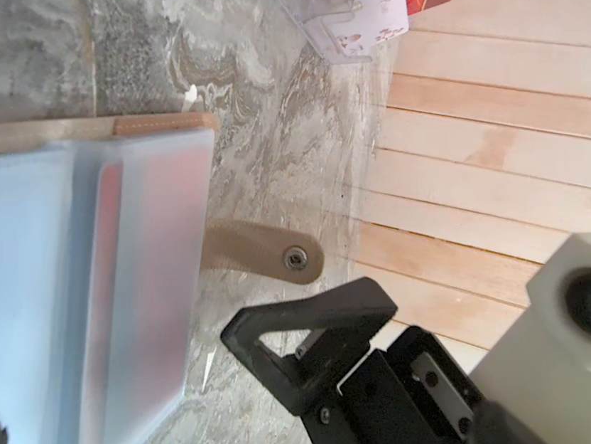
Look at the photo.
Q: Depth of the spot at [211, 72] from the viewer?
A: 6.8 in
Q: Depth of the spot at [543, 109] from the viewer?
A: 30.8 in
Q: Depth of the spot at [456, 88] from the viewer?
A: 31.7 in
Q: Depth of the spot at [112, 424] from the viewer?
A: 5.5 in
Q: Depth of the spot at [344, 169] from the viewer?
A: 20.0 in
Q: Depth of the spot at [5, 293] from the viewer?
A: 3.5 in
